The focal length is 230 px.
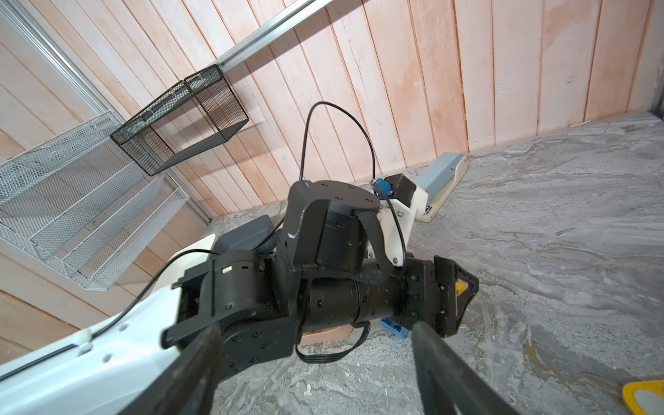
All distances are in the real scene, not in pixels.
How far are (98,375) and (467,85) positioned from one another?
24.59 inches

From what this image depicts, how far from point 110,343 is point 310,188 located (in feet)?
0.516

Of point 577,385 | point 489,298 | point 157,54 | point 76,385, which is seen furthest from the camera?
point 157,54

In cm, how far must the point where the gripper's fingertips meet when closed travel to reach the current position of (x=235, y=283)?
9.3

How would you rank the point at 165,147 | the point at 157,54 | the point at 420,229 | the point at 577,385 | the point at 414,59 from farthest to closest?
the point at 165,147 > the point at 157,54 > the point at 414,59 > the point at 420,229 > the point at 577,385

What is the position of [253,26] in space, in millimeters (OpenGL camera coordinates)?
(-134, 358, -499)

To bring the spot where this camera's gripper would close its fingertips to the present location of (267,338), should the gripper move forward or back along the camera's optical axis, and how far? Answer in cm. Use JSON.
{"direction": "forward", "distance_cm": 6.2}

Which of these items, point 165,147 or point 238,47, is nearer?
point 238,47

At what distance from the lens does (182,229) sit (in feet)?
2.876

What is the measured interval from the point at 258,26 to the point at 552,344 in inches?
26.37

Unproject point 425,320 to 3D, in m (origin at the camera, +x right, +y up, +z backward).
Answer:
(0.100, -0.099, -0.209)

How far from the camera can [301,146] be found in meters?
0.649

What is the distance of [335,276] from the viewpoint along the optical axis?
0.178 metres

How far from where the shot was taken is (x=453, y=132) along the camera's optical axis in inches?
20.44

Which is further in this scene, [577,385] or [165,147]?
[165,147]

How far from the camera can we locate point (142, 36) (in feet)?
1.866

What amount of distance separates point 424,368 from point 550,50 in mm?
570

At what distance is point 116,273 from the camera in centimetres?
58.3

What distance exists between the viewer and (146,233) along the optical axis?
25.83 inches

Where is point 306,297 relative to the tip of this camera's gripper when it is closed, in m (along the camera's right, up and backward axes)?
(-0.006, -0.018, -0.085)

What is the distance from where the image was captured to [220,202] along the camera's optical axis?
0.895 meters

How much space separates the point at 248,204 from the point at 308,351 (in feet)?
1.919

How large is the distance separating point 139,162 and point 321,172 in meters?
0.509

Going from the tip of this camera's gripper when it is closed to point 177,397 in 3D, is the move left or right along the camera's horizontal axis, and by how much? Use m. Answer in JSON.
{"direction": "left", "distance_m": 0.034}

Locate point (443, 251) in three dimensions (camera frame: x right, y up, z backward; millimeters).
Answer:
(207, -73, -375)

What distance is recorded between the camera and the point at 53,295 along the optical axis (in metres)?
0.573

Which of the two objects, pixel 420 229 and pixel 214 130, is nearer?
pixel 420 229
